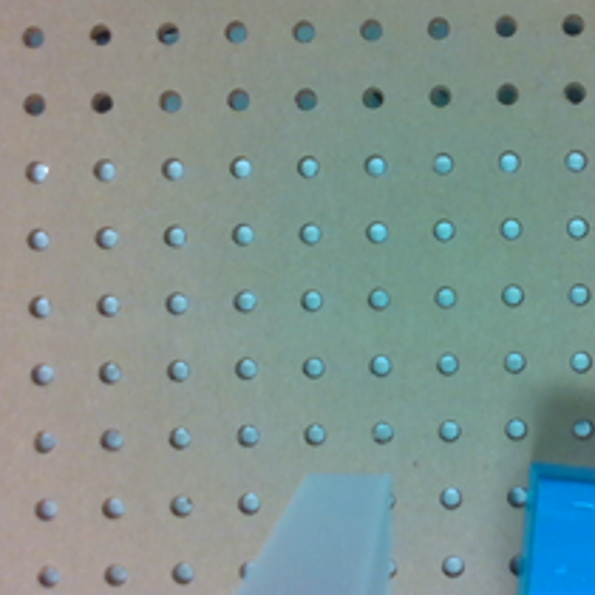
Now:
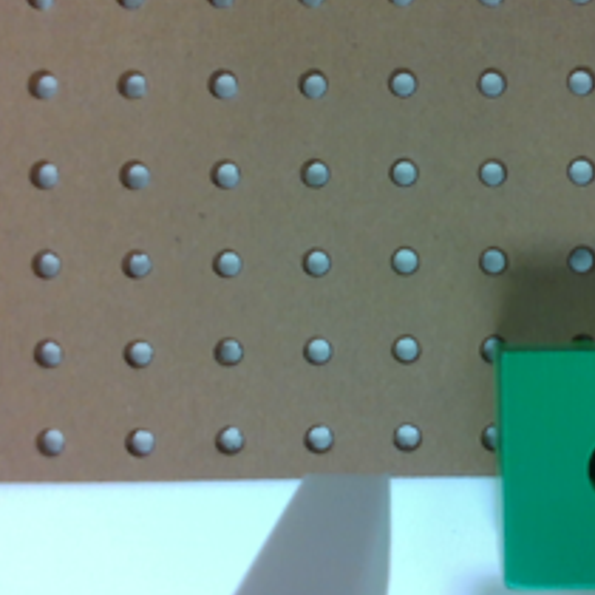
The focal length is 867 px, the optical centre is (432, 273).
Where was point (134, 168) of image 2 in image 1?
out of view
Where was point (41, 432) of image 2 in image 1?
out of view
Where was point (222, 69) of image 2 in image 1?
out of view
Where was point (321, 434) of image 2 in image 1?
out of view
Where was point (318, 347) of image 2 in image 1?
out of view
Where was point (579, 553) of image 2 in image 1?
out of view
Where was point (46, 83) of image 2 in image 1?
out of view
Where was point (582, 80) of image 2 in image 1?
out of view
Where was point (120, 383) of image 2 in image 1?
out of view
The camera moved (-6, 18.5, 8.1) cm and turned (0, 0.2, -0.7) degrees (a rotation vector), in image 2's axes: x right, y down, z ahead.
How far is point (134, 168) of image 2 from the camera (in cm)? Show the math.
In image 1: out of view, so can't triangulate
Depth by eye ≈ 24.2 cm
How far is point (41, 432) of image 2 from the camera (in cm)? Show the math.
In image 1: out of view, so can't triangulate
Depth by eye ≈ 24.2 cm
